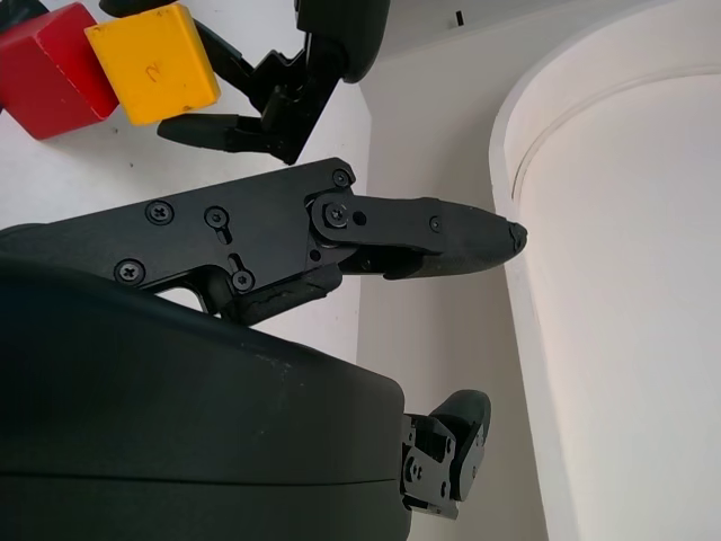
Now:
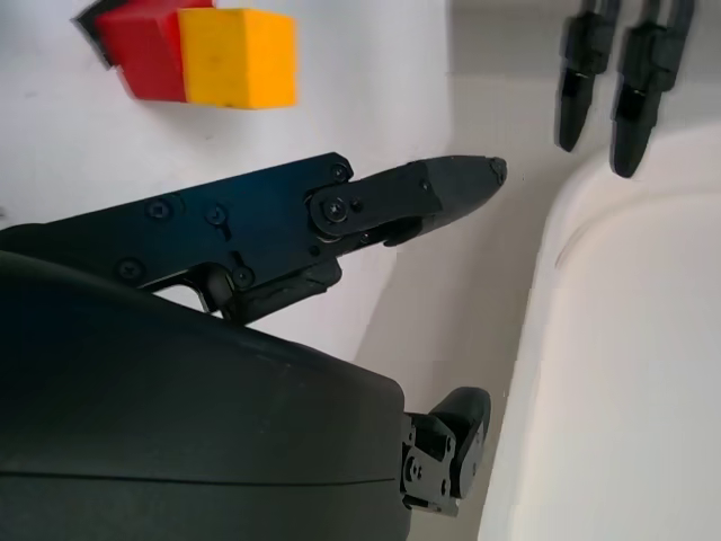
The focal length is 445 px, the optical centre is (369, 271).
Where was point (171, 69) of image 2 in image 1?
[68, 89]
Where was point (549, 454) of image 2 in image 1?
[572, 375]
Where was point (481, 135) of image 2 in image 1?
[399, 111]
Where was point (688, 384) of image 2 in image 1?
[671, 264]
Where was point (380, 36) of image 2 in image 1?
[271, 36]
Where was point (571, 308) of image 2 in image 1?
[541, 235]
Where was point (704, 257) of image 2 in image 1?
[641, 148]
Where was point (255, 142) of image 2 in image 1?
[183, 163]
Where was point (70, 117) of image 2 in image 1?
out of view
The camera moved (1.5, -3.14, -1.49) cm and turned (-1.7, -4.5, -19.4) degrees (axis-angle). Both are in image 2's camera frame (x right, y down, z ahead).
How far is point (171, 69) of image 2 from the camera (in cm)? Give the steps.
Same point in image 1: (68, 89)
Lens distortion: small
With the camera's turn undone = (68, 89) rotated by (1.7, 4.5, 19.4) degrees = (188, 0)
Shift in y = 0 − 69 = -69 px
Pixels from centre = 0 − 271 = -271 px
Depth = (focal length × move down − pixels from centre × move ahead) / shift = (445 × (-3.14) − (-271) × (-1.49)) / (-69) = (-1397.3 − 403.79) / (-69) = -1801.09 / (-69) = 26.1 cm
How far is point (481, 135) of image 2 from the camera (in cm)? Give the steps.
Same point in image 1: (399, 111)
Lens distortion: small
With the camera's turn undone = (399, 111) rotated by (1.7, 4.5, 19.4) degrees = (489, 119)
Shift in y = 119 − 135 = -16 px
Pixels from centre = 119 − 271 = -152 px
Depth = (focal length × move down − pixels from centre × move ahead) / shift = (445 × (-3.14) − (-152) × (-1.49)) / (-16) = (-1397.3 − 226.48) / (-16) = -1623.78 / (-16) = 101.5 cm
